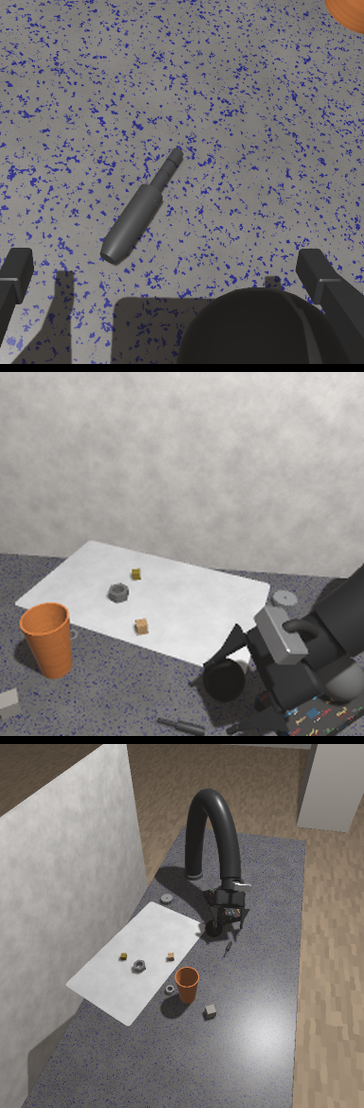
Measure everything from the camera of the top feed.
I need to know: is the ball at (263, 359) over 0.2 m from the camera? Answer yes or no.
no

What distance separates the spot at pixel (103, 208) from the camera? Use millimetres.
217

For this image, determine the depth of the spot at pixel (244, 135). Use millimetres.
262

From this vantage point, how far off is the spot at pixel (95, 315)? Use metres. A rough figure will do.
0.19

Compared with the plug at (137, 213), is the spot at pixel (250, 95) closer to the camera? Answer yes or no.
no

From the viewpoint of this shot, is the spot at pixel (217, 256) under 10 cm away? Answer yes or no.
no

